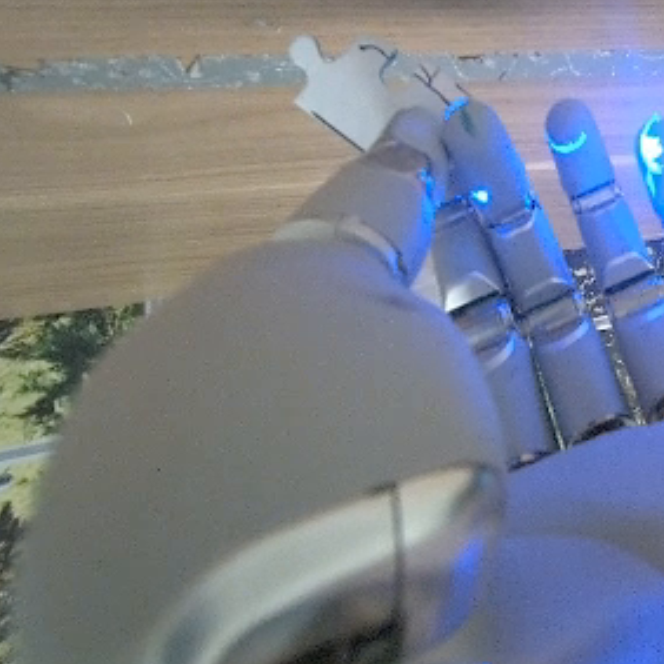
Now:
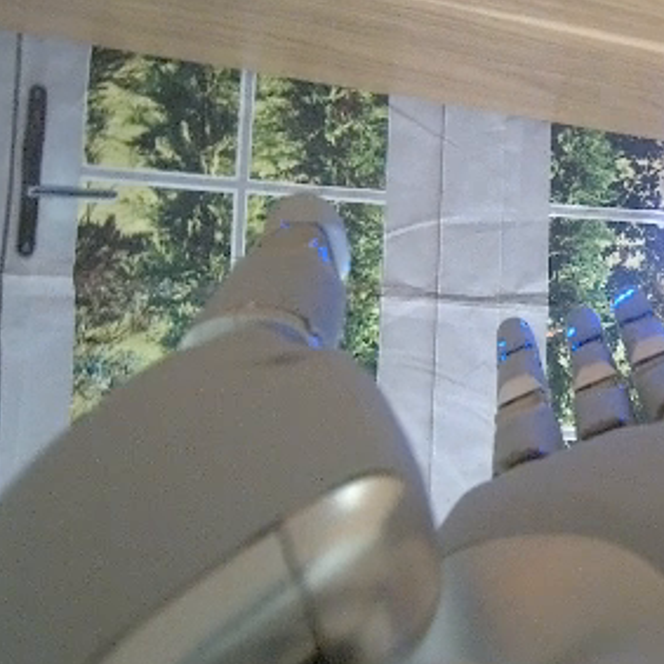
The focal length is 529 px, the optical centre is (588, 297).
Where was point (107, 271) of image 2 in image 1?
[5, 572]
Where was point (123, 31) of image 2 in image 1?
[8, 299]
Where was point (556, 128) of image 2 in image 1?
hidden
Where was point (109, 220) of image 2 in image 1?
[4, 509]
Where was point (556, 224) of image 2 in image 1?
hidden
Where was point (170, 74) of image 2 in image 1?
[65, 328]
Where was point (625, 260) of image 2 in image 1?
hidden
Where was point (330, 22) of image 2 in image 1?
[227, 230]
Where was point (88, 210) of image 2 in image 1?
out of view
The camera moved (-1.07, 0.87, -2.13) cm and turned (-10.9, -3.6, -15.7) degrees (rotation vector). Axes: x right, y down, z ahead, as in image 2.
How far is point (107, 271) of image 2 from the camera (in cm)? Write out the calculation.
Match in image 1: (5, 572)
Lens distortion: small, but non-square pixels can throw off triangulation
Depth ≈ 42.9 cm
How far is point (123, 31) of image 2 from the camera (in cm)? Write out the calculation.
Match in image 1: (8, 299)
Lens distortion: small, but non-square pixels can throw off triangulation
Depth ≈ 40.1 cm
